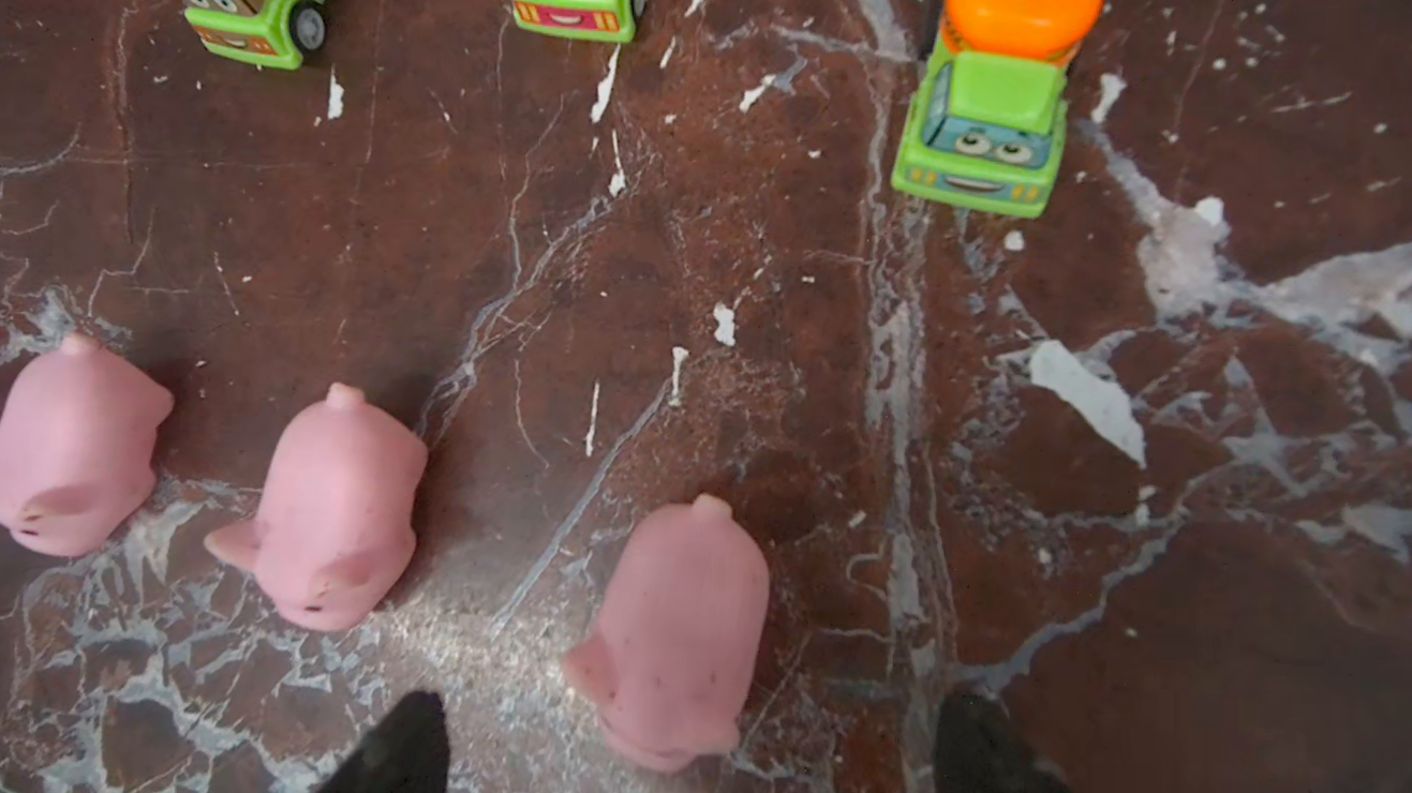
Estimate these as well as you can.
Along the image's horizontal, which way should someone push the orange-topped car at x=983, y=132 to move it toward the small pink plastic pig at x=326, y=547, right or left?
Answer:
Left
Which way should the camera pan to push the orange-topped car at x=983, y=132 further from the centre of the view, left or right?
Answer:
Left
